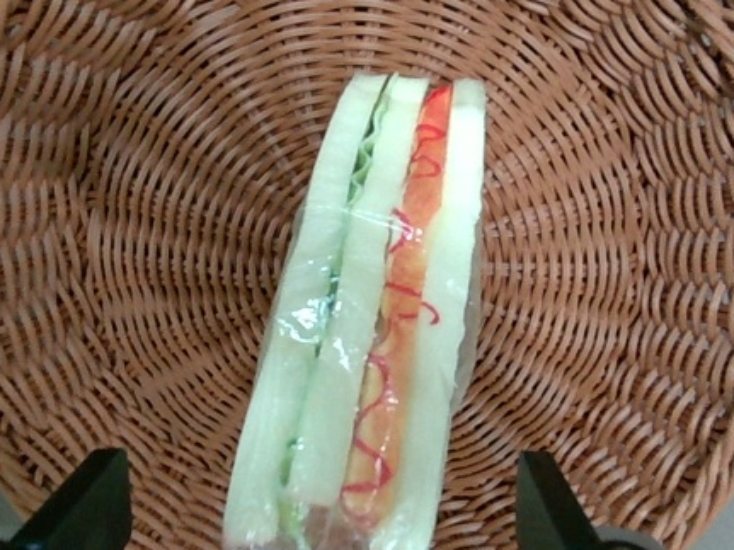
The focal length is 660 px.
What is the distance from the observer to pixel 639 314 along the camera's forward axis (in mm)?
253

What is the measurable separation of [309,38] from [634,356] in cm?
17.1

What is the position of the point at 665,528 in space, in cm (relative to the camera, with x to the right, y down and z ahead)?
(10.1, 8.6, 22.5)

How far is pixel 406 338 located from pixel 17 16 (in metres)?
0.16

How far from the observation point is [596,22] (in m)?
0.22

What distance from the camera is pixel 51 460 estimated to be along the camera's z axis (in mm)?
248

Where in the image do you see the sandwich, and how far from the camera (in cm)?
(365,343), 16.8 cm

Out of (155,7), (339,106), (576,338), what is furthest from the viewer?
(576,338)

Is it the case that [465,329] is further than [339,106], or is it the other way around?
[339,106]

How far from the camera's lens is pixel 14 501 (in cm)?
24.1

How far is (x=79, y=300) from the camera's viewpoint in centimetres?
26.4

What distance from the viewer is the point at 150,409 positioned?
0.906ft

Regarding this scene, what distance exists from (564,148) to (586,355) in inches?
3.15

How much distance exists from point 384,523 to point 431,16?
169 millimetres

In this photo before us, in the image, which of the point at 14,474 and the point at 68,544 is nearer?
the point at 68,544

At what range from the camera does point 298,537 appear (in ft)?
0.49

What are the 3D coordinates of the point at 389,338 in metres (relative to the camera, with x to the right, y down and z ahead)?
(0.006, 0.016, 0.169)

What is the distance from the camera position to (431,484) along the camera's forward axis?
0.16 meters
